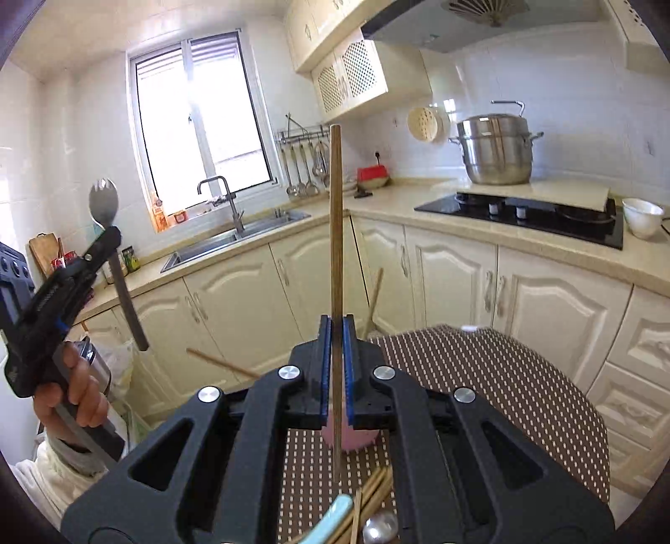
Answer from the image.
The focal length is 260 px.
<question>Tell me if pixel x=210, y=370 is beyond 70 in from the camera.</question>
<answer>No.</answer>
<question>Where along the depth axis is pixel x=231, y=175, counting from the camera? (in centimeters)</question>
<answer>137.9</answer>
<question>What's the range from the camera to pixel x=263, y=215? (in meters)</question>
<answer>1.449</answer>
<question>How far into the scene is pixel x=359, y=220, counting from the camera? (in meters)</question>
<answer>1.082</answer>
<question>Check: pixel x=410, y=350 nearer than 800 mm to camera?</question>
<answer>Yes.</answer>
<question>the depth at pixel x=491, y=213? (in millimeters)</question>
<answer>607</answer>
